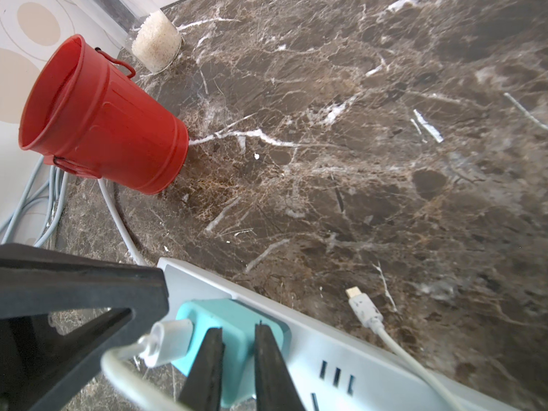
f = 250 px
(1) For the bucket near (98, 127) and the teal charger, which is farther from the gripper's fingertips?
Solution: the bucket
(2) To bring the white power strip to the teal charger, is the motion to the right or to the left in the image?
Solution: left
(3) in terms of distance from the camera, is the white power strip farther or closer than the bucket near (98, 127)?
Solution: closer
